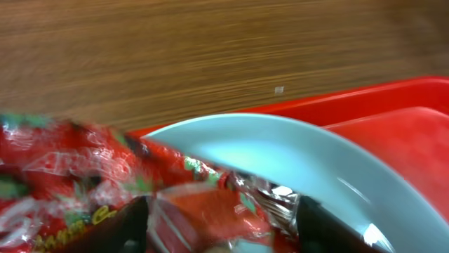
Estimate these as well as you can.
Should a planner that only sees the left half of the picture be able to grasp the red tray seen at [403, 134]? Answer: no
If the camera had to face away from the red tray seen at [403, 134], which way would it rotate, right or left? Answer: left
